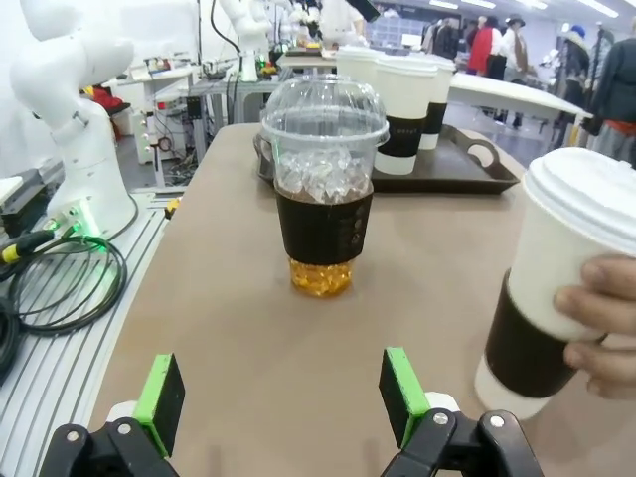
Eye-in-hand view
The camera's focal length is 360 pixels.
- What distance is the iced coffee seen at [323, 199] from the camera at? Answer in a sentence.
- I'd say 24.9 cm.
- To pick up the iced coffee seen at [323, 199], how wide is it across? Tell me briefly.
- Around 7.4 cm across.
